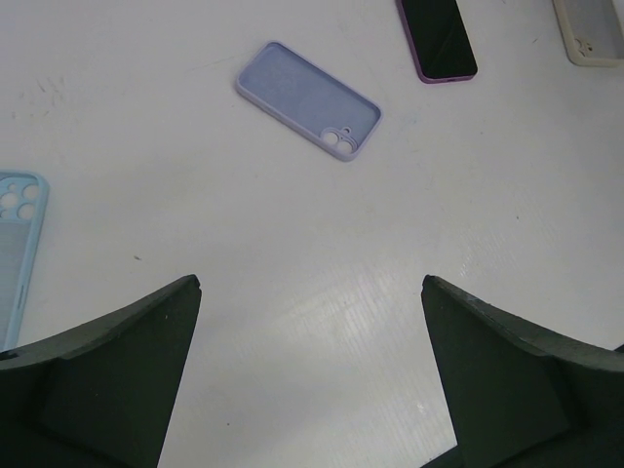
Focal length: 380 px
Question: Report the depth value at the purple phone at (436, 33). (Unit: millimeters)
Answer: The camera is 444 millimeters from the purple phone at (436, 33).

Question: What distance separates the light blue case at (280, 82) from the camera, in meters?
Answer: Around 0.406 meters.

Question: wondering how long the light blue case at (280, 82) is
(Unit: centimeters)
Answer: around 15.1 centimeters

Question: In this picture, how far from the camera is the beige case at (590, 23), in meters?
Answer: Its depth is about 0.483 meters.

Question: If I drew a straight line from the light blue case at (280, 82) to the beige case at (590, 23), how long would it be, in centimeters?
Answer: They're about 41.0 centimeters apart.

